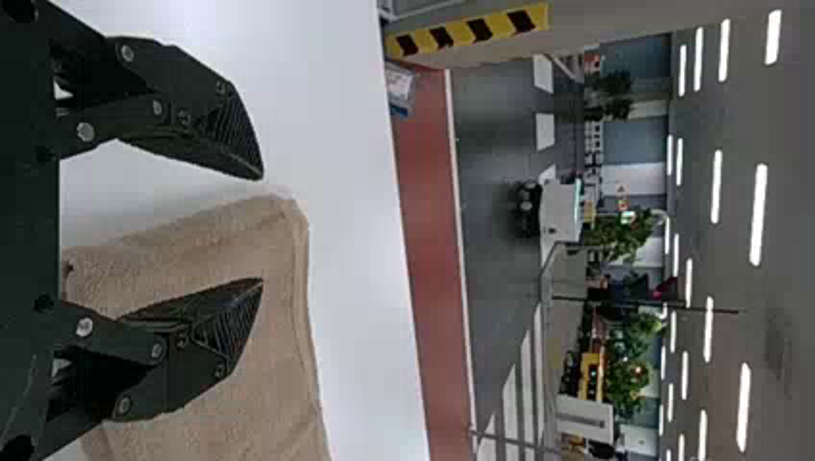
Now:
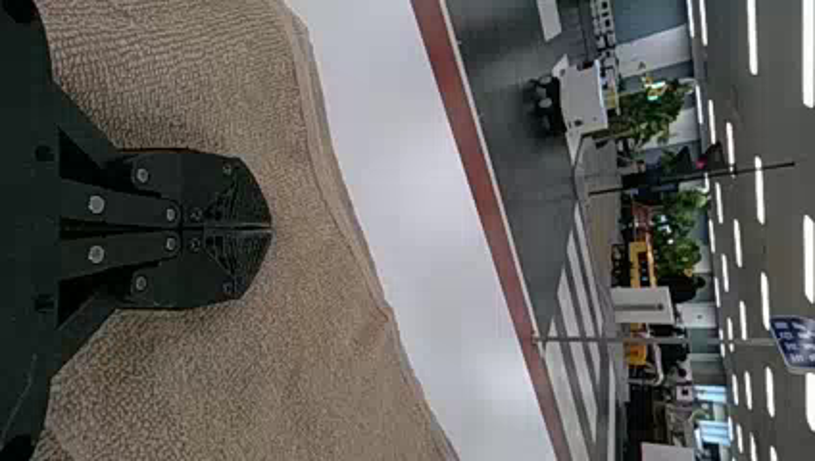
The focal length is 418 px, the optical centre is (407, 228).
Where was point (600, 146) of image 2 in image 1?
[571, 254]
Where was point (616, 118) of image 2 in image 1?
[589, 231]
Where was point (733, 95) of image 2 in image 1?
[695, 235]
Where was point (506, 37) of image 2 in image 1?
[501, 141]
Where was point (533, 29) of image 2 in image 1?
[528, 137]
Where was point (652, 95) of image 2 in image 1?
[624, 219]
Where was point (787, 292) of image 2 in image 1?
[722, 436]
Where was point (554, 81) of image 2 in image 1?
[538, 188]
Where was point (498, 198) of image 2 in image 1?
[463, 286]
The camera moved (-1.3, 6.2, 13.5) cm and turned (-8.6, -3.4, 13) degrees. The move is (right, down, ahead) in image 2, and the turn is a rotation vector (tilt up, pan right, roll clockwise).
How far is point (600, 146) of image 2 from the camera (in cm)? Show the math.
Match in image 1: (571, 254)
Lens distortion: small
Corrected for the turn = (571, 254) rotated by (8.6, 3.4, -13) degrees = (596, 150)
Disparity in x = 596 - 600 = -4 px, too small to triangulate
Estimated depth ≈ 872.9 cm
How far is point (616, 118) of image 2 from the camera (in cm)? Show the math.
Match in image 1: (589, 231)
Lens distortion: small
Corrected for the turn = (589, 231) rotated by (8.6, 3.4, -13) degrees = (611, 121)
Disparity in x = 611 - 616 = -5 px, too small to triangulate
Estimated depth ≈ 800.4 cm
